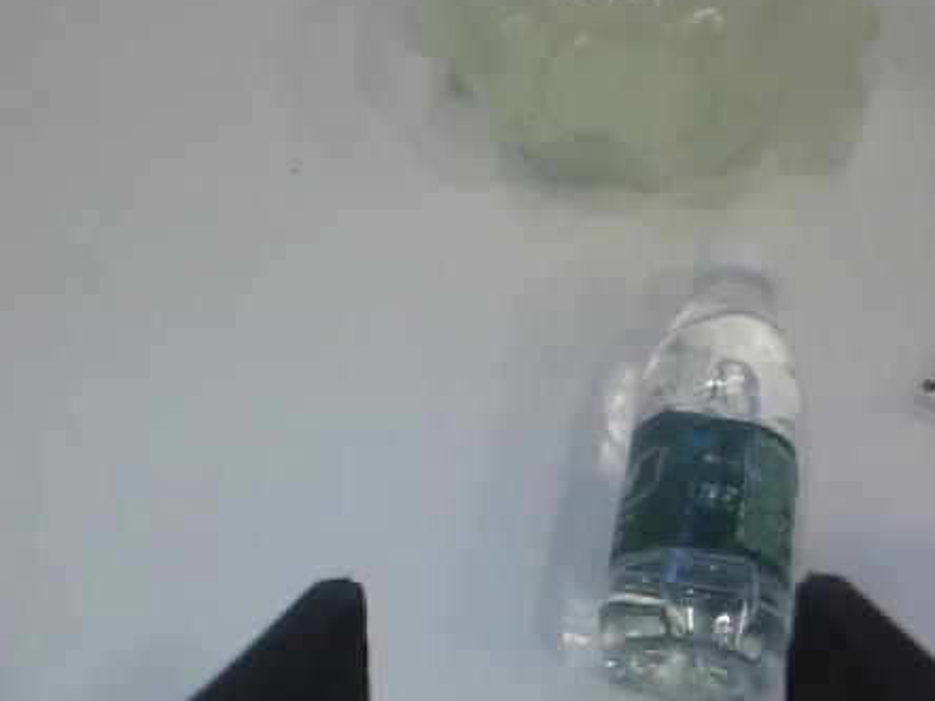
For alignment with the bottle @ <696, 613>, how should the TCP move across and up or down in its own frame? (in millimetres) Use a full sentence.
Aligning the claw with the bottle @ <696, 613> in gripper coordinates takes 38 millimetres to the right and 106 millimetres down.
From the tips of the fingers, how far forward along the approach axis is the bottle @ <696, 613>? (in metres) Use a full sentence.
In the gripper's forward direction, the gap from the tips to the bottle @ <696, 613> measures 0.168 metres.
